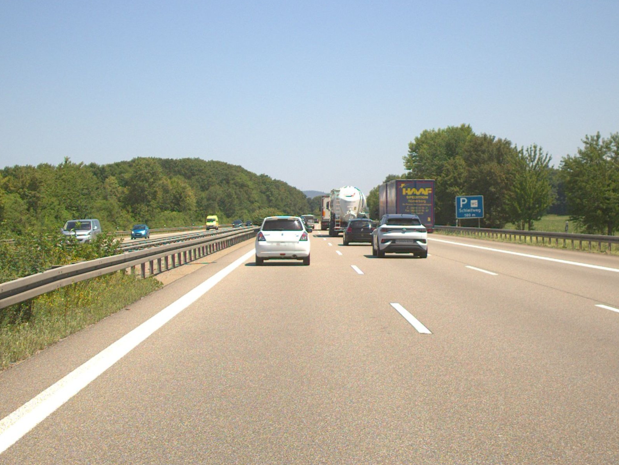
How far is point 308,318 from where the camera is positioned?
19838 mm

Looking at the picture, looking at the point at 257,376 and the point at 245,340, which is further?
the point at 245,340

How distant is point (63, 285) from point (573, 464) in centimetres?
1167

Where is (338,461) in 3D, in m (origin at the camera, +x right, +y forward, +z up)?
(0.18, 8.37, -1.42)

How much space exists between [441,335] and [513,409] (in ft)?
21.5

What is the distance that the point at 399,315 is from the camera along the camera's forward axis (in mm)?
20298

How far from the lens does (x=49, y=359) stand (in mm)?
14123

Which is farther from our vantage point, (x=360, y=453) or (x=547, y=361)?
(x=547, y=361)

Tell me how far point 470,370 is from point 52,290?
6836 millimetres

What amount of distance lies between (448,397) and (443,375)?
152 centimetres

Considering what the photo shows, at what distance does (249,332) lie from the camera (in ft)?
57.4

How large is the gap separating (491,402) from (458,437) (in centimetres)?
167

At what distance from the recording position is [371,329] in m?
18.1

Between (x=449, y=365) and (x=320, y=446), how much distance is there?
519cm

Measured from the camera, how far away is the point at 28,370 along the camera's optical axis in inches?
516

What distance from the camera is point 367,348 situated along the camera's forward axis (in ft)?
50.9

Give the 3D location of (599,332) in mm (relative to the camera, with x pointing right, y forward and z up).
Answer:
(3851, 17784, -1320)

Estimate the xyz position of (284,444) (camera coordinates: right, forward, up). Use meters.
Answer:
(-0.17, 8.98, -1.41)

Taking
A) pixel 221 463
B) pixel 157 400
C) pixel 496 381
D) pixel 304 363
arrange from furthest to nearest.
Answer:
1. pixel 304 363
2. pixel 496 381
3. pixel 157 400
4. pixel 221 463

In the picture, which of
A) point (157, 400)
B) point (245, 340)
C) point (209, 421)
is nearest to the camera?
point (209, 421)

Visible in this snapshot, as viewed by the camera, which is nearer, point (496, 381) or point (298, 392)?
point (298, 392)

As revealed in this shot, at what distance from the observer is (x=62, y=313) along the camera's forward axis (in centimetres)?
1796

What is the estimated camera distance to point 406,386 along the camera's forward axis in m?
12.1
